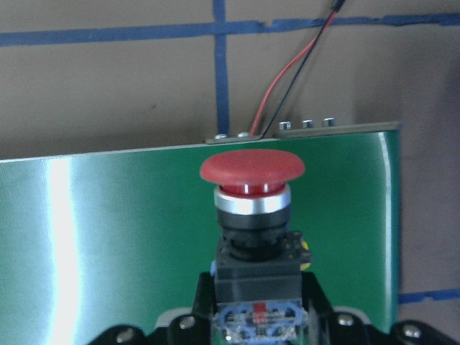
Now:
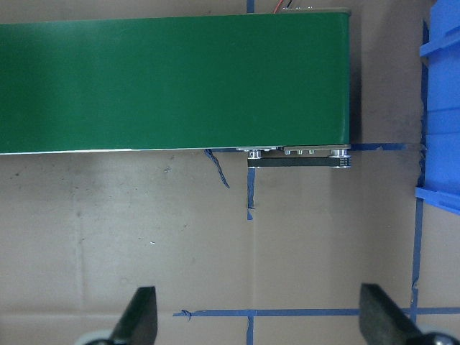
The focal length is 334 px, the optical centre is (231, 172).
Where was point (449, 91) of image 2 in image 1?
out of view
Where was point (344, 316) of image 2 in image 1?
out of view
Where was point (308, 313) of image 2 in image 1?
out of view
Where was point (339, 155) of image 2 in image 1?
out of view
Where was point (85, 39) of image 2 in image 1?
out of view
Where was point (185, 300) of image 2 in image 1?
out of view
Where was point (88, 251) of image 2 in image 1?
out of view
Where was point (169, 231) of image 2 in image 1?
out of view
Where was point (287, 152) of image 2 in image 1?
out of view
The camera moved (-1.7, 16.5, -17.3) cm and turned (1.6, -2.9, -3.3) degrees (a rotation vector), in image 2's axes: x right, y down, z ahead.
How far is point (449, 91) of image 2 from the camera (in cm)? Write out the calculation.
Match in image 1: out of view, so can't triangulate
Estimated depth ≈ 40.2 cm
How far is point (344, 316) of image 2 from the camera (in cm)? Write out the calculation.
Match in image 1: out of view, so can't triangulate
Estimated depth ≈ 48.6 cm
